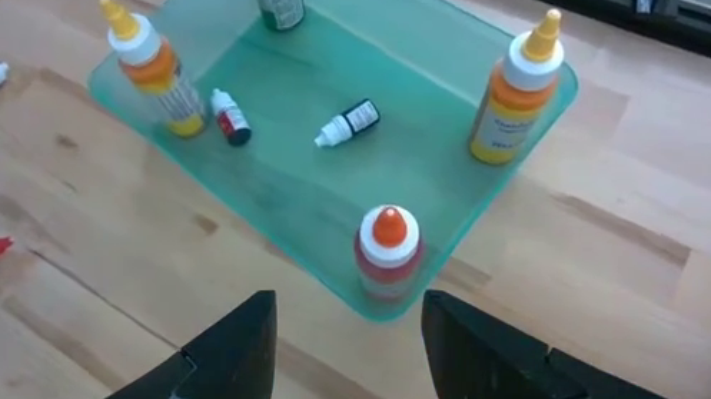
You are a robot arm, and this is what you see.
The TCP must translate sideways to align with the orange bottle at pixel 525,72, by 95 mm right.
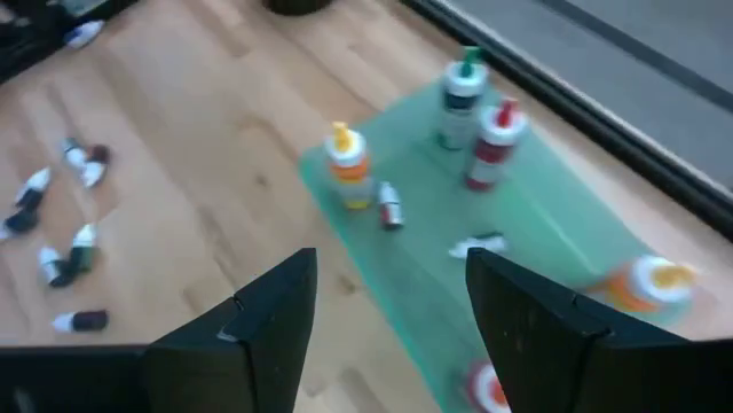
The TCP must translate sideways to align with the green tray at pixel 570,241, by 178 mm right.
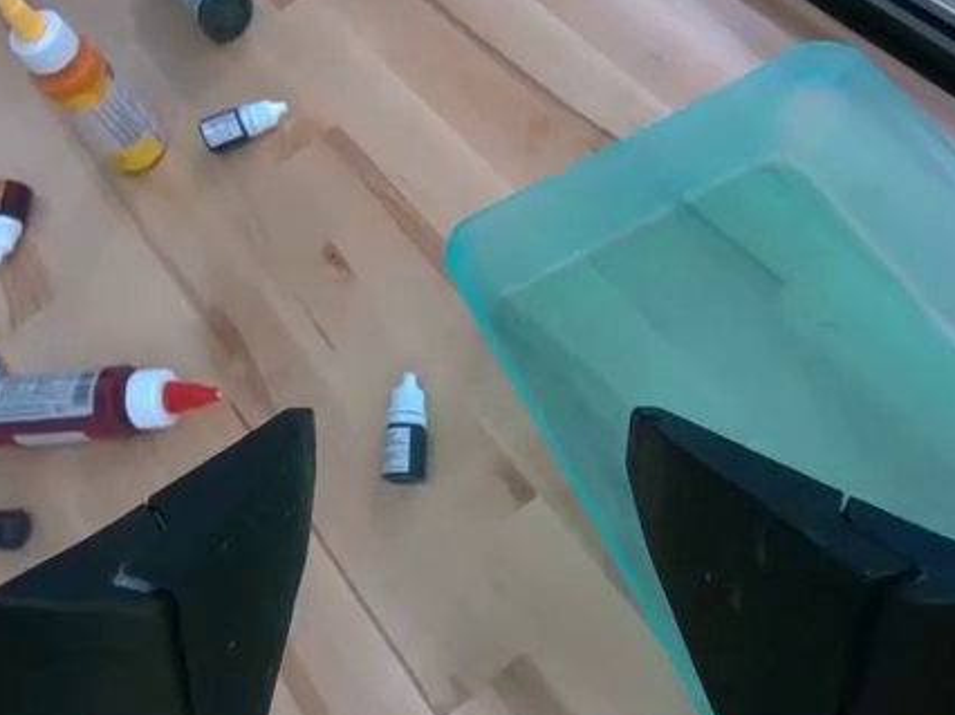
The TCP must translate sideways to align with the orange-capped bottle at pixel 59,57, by 181 mm left.
